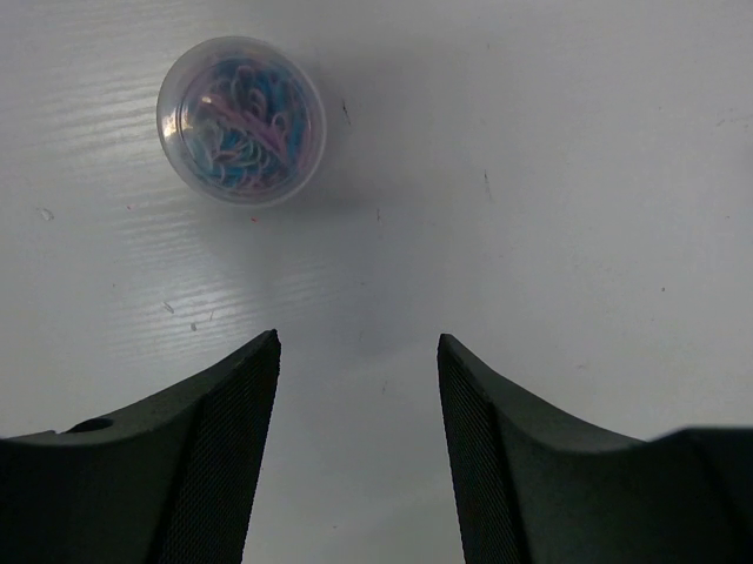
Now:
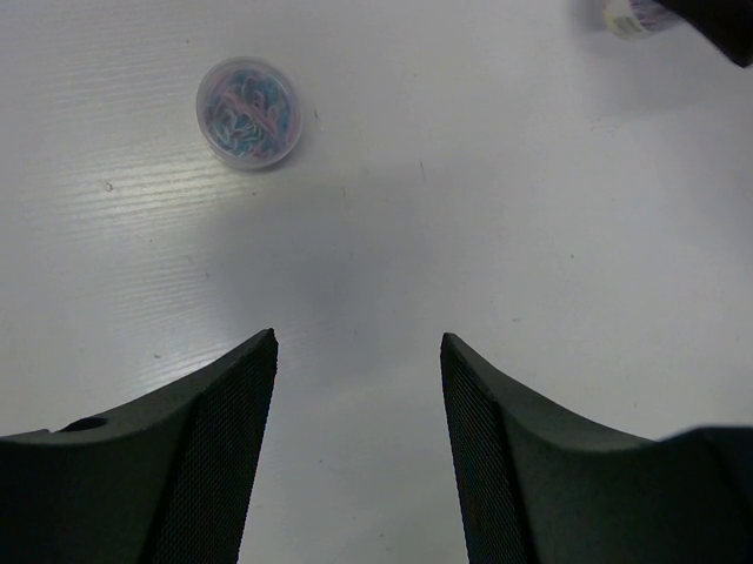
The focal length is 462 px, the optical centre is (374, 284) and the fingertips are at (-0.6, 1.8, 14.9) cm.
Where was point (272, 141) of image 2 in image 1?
[278, 164]
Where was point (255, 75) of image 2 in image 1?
[253, 66]
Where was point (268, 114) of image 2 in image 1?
[273, 125]
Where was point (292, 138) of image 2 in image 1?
[309, 160]
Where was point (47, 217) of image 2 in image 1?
out of view
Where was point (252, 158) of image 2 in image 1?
[249, 190]
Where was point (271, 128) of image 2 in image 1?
[276, 147]
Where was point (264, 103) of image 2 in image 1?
[266, 109]
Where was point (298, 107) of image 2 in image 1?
[318, 113]
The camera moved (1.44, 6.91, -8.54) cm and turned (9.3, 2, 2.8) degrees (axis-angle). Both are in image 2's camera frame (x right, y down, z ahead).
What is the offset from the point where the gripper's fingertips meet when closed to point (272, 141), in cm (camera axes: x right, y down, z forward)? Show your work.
In image 1: (278, 164)
Lens distortion: small
Without the rotation = (278, 164) rotated by (-9.3, -2, -2.8) degrees = (260, 246)
Shift in y = 246 - 141 = 105 px
Pixels from centre = 246 - 284 = -38 px
Depth = (focal length · move down - pixels from centre · move ahead) / shift = (462 · 6.91 - (-38) · (-8.54)) / 105 = (3192.42 - 324.52) / 105 = 2867.9 / 105 = 27.3 cm
Right of the camera = (x - centre x) · depth / focal length = (272 - 374) · 27.3 / 462 = -6.0 cm
Down from the camera = (y - centre y) · depth / focal length = (141 - 284) · 27.3 / 462 = -8.5 cm
From the fingertips = (right, down, depth) - fingertips = (-6.0, -8.5, 27.3) - (-0.6, 1.8, 14.9) = (-5.4, -10.3, 12.4) cm
Between the fingers? no
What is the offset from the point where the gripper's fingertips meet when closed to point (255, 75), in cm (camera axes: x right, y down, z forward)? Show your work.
In image 1: (253, 66)
Lens distortion: small
Without the rotation = (253, 66) rotated by (-9.3, -2, -2.8) degrees = (235, 156)
Shift in y = 156 - 75 = 81 px
Pixels from centre = 156 - 284 = -128 px
Depth = (focal length · move down - pixels from centre · move ahead) / shift = (462 · 6.91 - (-128) · (-8.54)) / 81 = (3192.42 - 1093.12) / 81 = 2099.3 / 81 = 25.9 cm
Right of the camera ≈ -6.7 cm
Down from the camera ≈ -11.9 cm
From the fingertips = (right, down, depth) - fingertips = (-6.7, -11.9, 25.9) - (-0.6, 1.8, 14.9) = (-6.1, -13.7, 11.0) cm
Between the fingers? no
